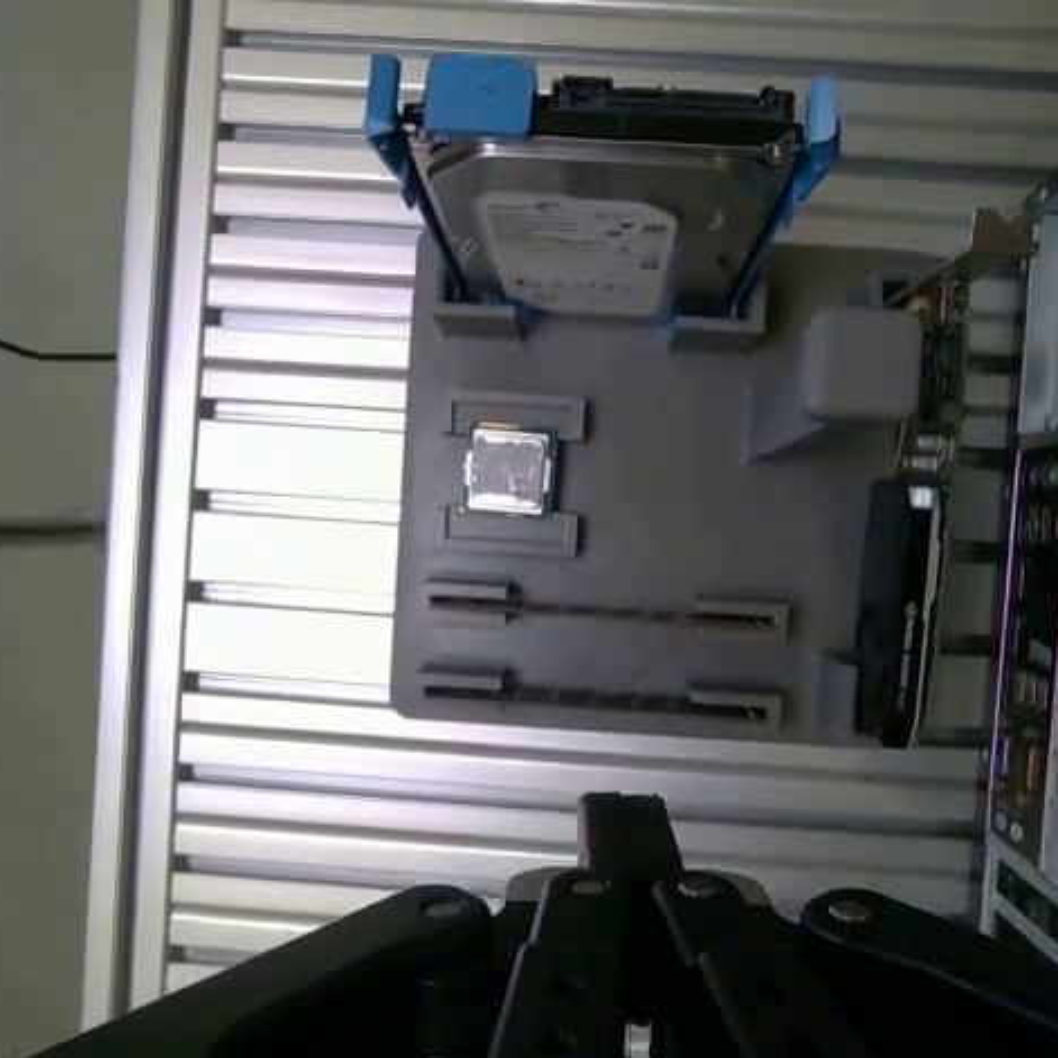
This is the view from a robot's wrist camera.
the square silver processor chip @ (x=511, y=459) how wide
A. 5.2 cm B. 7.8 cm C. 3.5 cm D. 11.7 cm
C.
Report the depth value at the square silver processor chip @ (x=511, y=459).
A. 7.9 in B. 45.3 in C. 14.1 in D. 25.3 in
C.
